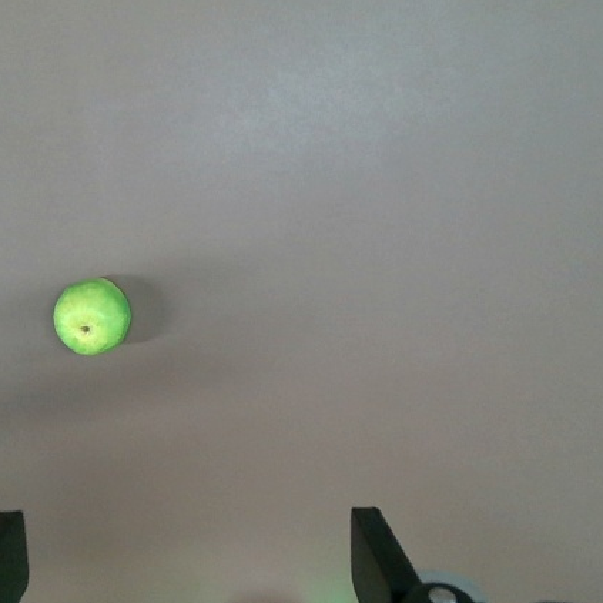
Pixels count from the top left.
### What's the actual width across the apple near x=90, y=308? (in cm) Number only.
7.7

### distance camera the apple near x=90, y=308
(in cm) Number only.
55.1

